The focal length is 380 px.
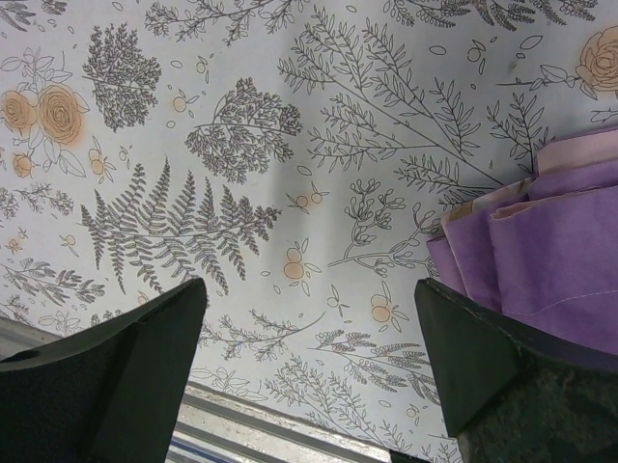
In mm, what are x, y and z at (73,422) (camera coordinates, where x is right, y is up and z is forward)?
(-44, -34, 68)

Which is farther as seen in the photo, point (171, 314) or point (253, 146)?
point (253, 146)

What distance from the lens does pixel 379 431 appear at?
24.2 centimetres

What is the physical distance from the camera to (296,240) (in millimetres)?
226

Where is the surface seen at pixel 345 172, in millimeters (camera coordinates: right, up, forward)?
(18, 35, 206)

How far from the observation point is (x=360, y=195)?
20.7cm

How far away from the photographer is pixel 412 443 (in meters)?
0.24

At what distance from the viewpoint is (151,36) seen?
22.1 centimetres

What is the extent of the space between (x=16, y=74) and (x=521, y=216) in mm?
328

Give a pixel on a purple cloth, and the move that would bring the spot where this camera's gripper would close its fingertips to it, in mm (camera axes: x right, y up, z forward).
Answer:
(560, 251), offset (112, 12, 18)

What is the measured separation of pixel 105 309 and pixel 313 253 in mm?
179

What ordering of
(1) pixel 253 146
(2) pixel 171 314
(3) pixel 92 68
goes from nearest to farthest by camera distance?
(2) pixel 171 314 → (1) pixel 253 146 → (3) pixel 92 68

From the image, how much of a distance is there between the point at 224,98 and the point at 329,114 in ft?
0.21

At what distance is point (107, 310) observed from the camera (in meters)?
0.29

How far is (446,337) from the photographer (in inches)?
4.57

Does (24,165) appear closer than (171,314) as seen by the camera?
No

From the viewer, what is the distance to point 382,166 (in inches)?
7.85

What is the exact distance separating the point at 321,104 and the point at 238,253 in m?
0.10
